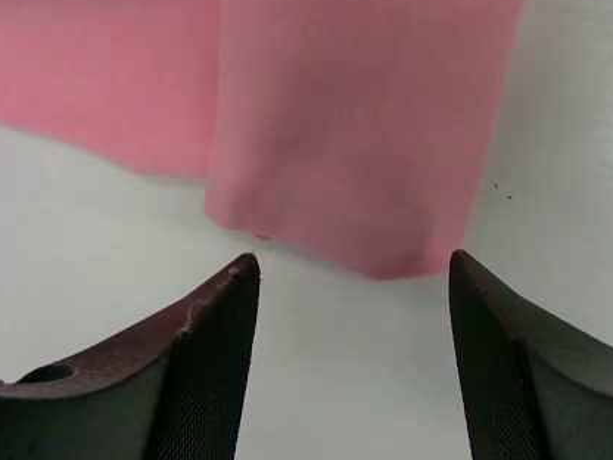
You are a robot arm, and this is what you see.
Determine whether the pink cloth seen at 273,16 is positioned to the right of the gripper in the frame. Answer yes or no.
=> No
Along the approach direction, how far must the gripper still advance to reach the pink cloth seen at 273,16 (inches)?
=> 2.1 inches
